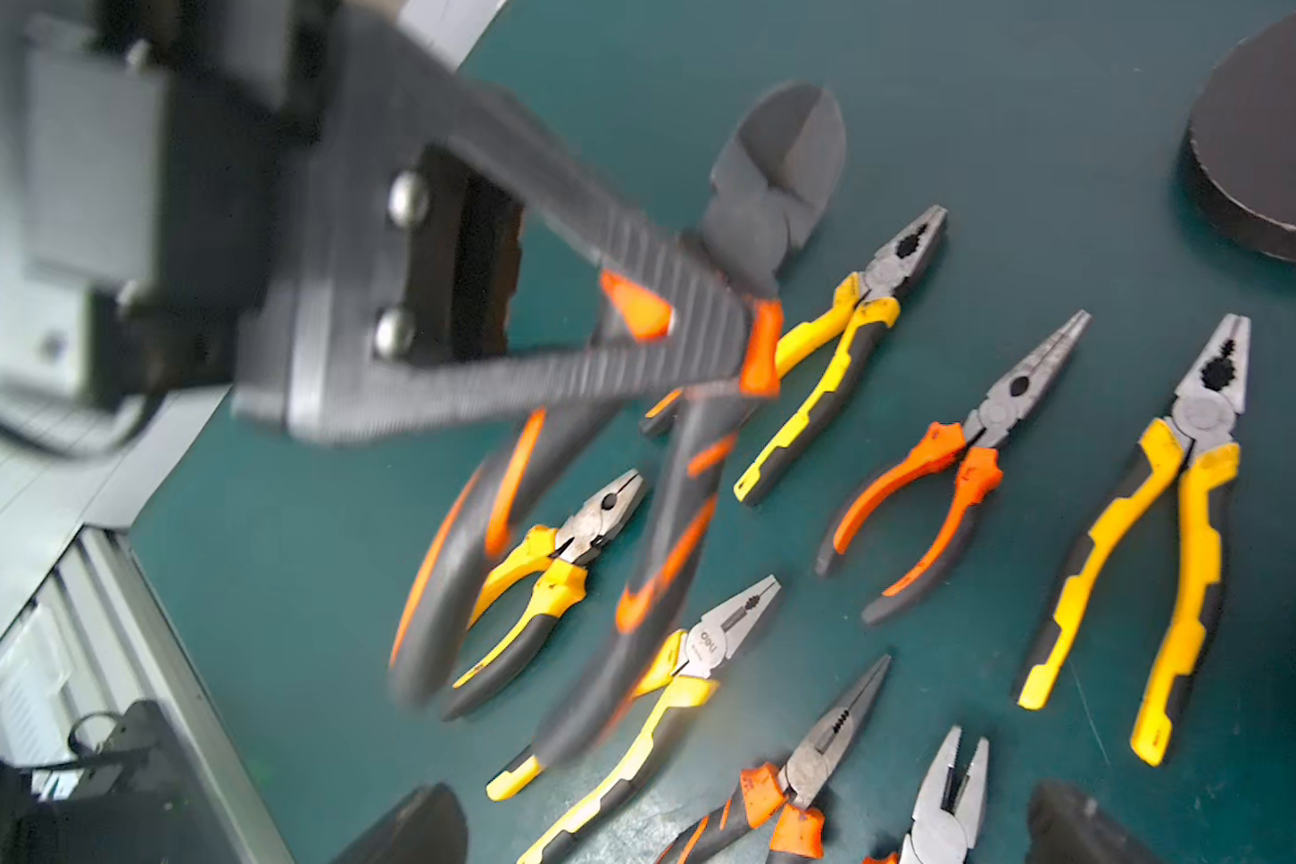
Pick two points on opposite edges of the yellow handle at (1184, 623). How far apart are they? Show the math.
Physical span ≈ 11.8 cm
Opposite edges: (1158, 764), (1219, 446)
Apparent span = sqrt((1219 - 1158)^2 + (764 - 446)^2) = 324 px
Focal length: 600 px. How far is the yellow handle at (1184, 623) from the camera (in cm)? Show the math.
Depth = focal length * physical span / apparent span = 600 * 11.8 / 324 = 21.9 cm
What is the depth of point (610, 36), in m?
0.51
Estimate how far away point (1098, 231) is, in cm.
30.3
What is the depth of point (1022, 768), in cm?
24.1
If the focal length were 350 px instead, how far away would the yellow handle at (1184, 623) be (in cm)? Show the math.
Depth = focal length * physical span / apparent span = 350 * 11.8 / 324 = 12.7 cm
